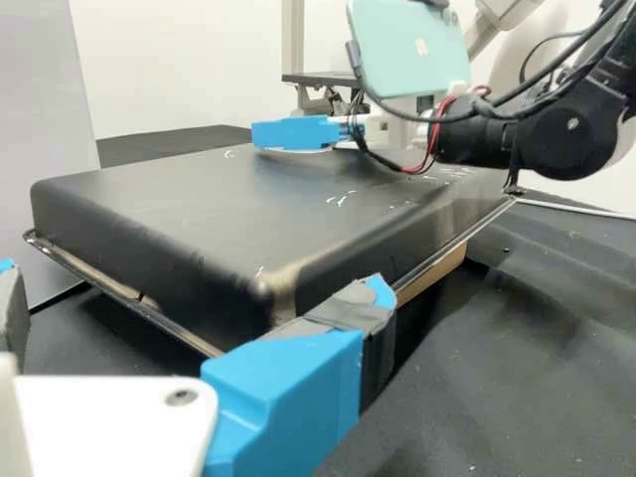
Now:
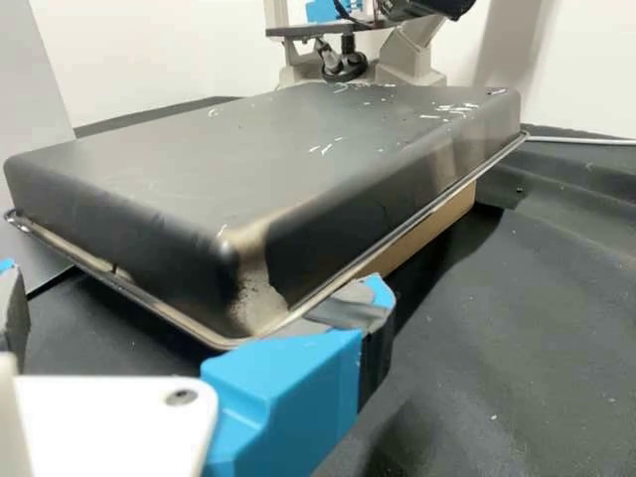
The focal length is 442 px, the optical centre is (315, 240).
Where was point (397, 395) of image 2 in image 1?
[387, 437]
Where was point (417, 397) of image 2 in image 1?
[406, 441]
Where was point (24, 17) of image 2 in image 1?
[72, 51]
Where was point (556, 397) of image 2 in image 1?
[530, 451]
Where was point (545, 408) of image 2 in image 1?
[520, 462]
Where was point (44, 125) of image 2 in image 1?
[75, 149]
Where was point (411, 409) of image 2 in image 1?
[400, 453]
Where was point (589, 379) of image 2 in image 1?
[561, 437]
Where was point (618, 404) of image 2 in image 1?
[585, 463]
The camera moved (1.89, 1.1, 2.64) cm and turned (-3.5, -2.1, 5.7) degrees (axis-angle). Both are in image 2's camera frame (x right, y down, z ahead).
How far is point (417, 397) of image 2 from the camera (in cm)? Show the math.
Match in image 1: (406, 441)
Lens distortion: small
Without the rotation = (406, 441) rotated by (3.5, 2.1, -5.7) degrees = (438, 400)
Disparity in x = 438 − 417 = 21 px
Pixels from centre = 438 − 315 = 123 px
Depth = (focal length × move right − pixels from centre × move ahead) / disparity = (442 × 1.89 − 123 × 2.64) / 21 = (835.38 − 324.72) / 21 = 510.66 / 21 = 24.3 cm
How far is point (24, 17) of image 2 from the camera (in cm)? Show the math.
Match in image 1: (72, 51)
Lens distortion: small
Without the rotation = (72, 51) rotated by (3.5, 2.1, -5.7) degrees = (68, 47)
Disparity in x = 68 − 24 = 44 px
Pixels from centre = 68 − 315 = -247 px
Depth = (focal length × move right − pixels from centre × move ahead) / disparity = (442 × 1.89 − (-247) × 2.64) / 44 = (835.38 − (-652.08)) / 44 = 1487.46 / 44 = 33.8 cm
